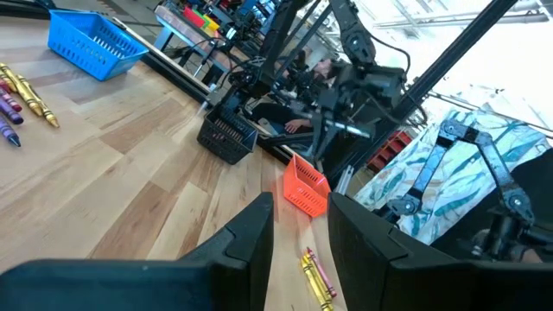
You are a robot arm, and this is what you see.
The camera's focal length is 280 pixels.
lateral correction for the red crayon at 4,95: left
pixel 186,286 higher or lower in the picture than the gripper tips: lower
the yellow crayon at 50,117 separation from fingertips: 0.356 m
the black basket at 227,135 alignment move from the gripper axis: left 0.108 m, down 0.085 m
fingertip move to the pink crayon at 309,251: right 0.042 m, down 0.263 m, forward 0.303 m
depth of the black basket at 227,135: 0.527 m
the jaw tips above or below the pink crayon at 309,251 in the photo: above
